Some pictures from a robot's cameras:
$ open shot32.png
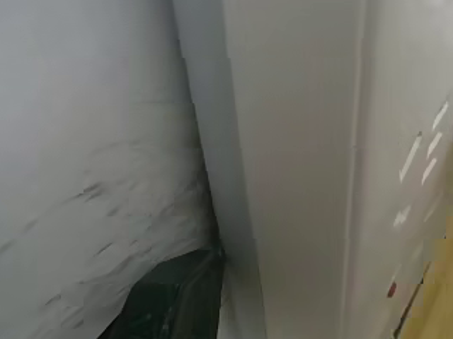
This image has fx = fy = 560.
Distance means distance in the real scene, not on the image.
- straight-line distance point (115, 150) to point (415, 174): 53 millimeters
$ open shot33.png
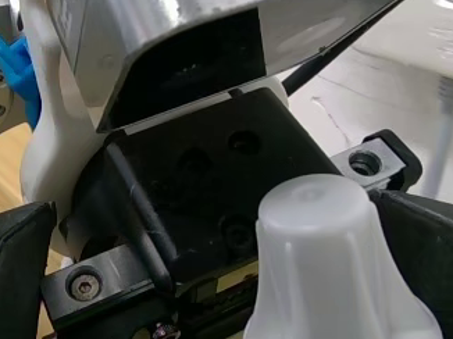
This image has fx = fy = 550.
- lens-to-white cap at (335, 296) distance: 70 millimeters
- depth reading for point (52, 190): 119 millimeters
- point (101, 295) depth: 95 millimeters
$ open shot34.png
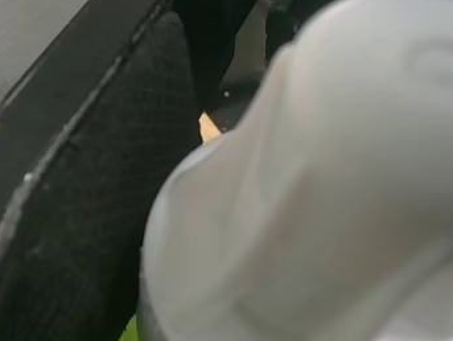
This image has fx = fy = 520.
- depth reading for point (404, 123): 41 millimeters
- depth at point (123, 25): 57 millimeters
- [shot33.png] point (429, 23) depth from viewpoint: 224 millimeters
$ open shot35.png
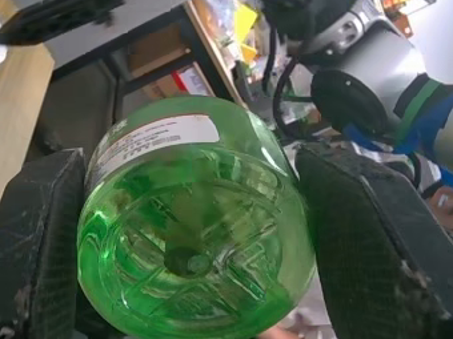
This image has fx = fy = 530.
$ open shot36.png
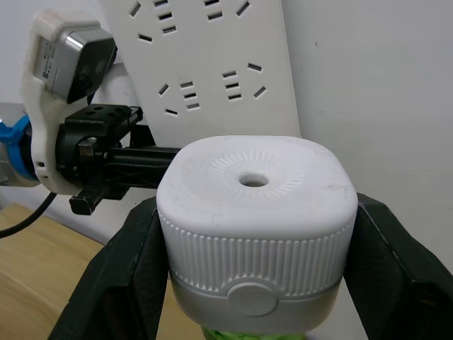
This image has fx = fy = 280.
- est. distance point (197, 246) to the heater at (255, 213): 16 millimeters
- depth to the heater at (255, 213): 67 millimeters
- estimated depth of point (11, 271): 418 millimeters
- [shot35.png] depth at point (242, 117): 104 millimeters
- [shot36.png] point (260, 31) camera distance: 146 millimeters
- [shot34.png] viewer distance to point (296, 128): 45 millimeters
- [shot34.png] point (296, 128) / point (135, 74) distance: 21 millimeters
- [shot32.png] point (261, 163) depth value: 78 millimeters
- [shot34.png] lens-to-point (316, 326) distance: 52 millimeters
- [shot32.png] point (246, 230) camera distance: 89 millimeters
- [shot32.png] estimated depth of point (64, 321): 82 millimeters
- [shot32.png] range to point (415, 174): 99 millimeters
